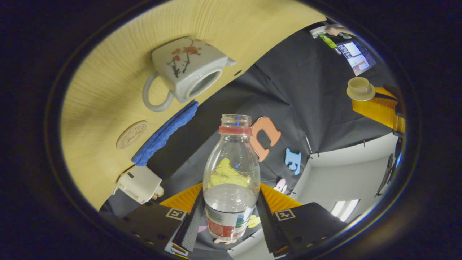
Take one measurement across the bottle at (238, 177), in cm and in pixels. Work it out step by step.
Physical size ≈ 5.3 cm
Edge pixels: (203, 175), (260, 179)
Apparent size = sqrt((260 - 203)^2 + (179 - 175)^2) = 57 px
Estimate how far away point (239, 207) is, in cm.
9.2
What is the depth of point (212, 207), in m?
0.098
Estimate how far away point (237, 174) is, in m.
0.098
